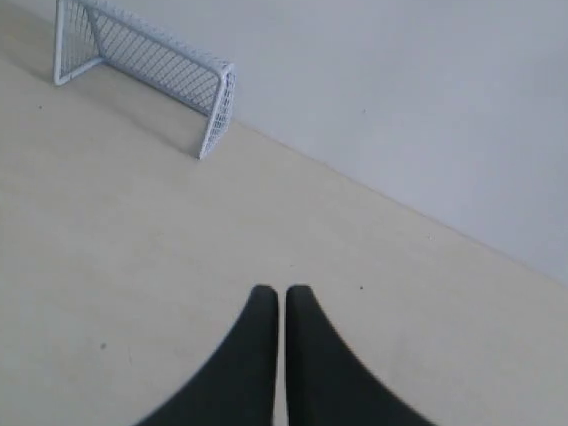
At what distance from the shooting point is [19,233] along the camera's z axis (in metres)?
0.449

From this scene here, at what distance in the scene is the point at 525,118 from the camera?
530 millimetres

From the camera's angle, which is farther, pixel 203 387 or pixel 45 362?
pixel 45 362

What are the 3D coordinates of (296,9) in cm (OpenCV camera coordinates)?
(1.4, -22.5, 53.6)

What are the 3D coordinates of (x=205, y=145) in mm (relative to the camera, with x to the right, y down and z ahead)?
(-92, -79, 577)

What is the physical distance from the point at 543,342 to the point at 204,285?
39.7cm

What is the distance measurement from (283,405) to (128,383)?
326 mm

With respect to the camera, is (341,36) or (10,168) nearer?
(10,168)

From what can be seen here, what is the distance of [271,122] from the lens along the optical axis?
2.120ft

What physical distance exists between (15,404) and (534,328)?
1.755 feet

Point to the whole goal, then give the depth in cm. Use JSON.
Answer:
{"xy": [143, 63], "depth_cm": 63.1}

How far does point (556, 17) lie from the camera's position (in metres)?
0.457

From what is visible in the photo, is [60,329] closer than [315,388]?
No

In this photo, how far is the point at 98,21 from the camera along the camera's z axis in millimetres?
592

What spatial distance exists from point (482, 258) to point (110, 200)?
0.461 m

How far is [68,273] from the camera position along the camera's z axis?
17.29 inches

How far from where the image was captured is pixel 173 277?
47.1 cm

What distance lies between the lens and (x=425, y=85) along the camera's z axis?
54.2 cm
